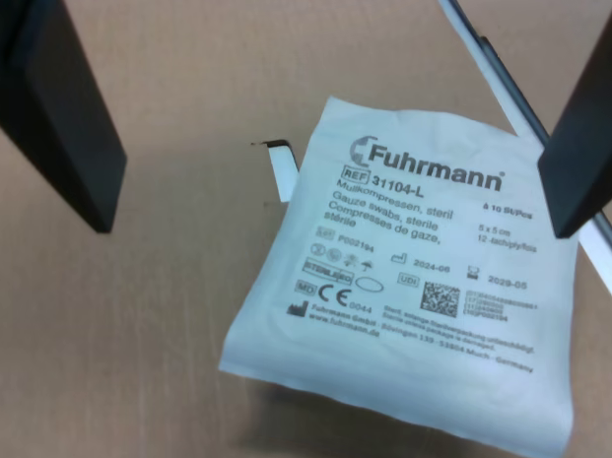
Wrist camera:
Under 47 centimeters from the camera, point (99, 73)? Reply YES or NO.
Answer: YES
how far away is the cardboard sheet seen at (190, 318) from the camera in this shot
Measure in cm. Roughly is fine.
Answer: Estimated at 17 centimeters.
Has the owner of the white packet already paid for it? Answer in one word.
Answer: Unknown
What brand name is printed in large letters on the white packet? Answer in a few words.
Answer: Fuhrmann
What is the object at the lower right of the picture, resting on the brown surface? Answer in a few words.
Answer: A packet of sterile gauze swabs
